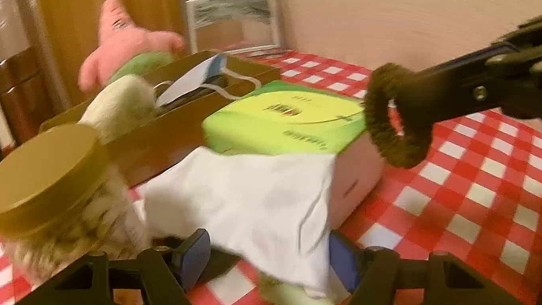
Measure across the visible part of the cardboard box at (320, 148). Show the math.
Actual size ≈ 14.0 cm
Endpoints: (244, 98), (375, 184)
Size in pixels = sqrt((375 - 244)^2 + (184 - 98)^2) = 157 px
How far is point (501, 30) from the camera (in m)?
0.289
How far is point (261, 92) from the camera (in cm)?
27.7
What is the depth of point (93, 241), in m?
0.137
